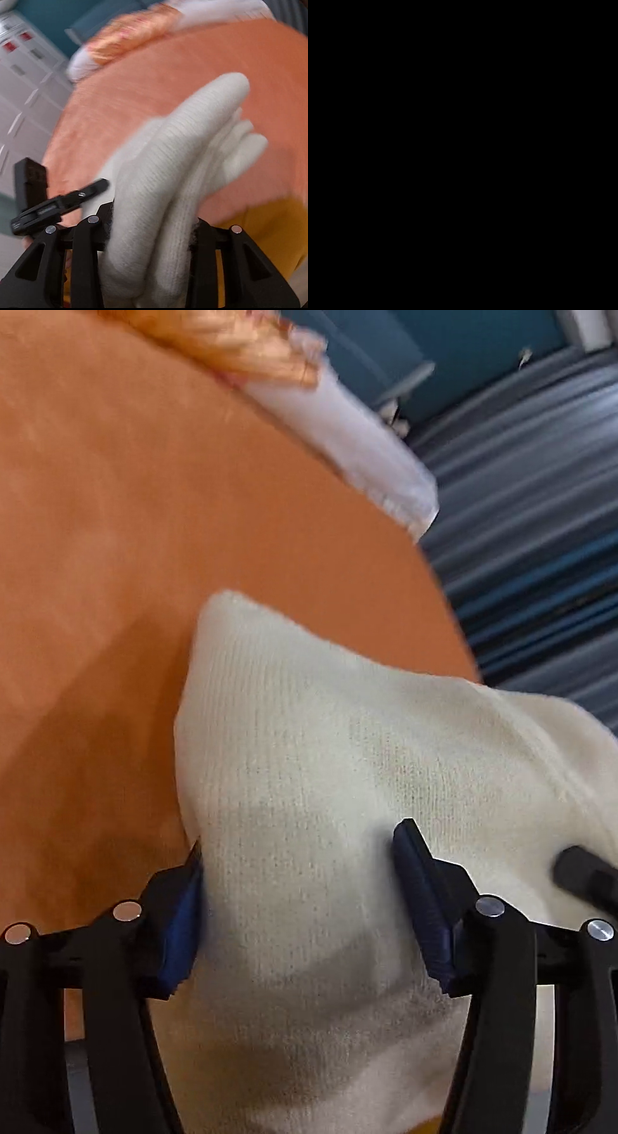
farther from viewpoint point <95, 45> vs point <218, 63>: Point <95, 45>
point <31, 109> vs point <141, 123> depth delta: 0.645 m
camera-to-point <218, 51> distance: 0.412 m
